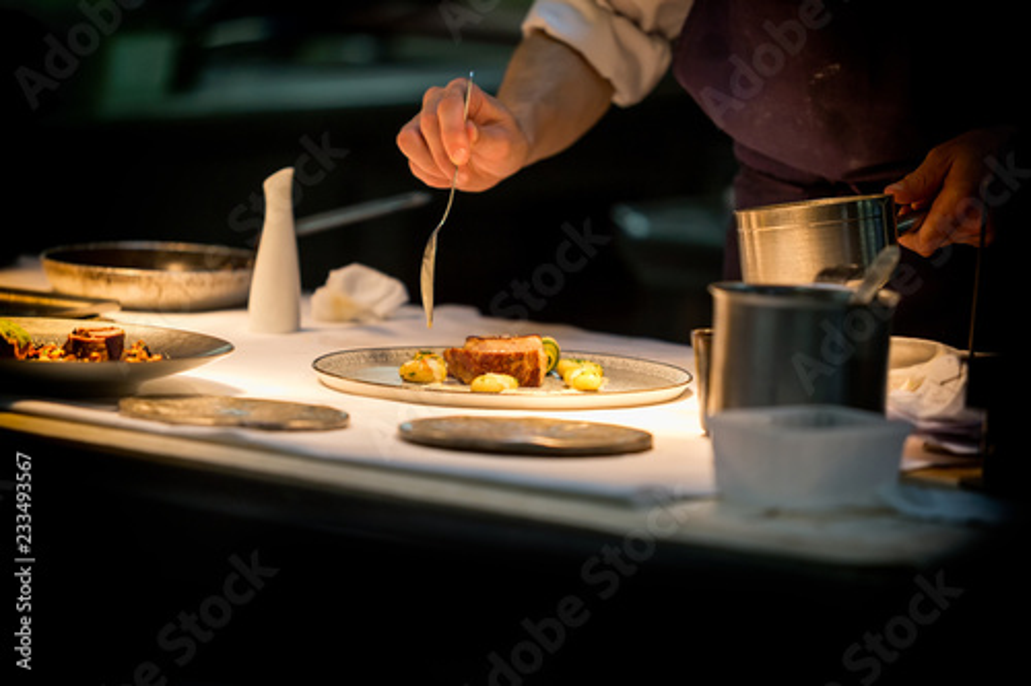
measured depth of the white squeeze bottle at (277,262): 5.7ft.
the metal pan at (186,262) camera range: 6.5ft.
the small plate at (526,398) depth estimate: 4.6ft.
the plated meat dish at (504,365) distance from viewpoint: 4.8ft.
excess range of the spot at pixel (566,87) relative to the white plastic container at (805,456): 2.2ft.
the spot at pixel (102,347) depth estimate: 4.7ft.
the spot at pixel (627,25) or the spot at pixel (281,433) farther away: The spot at pixel (627,25).
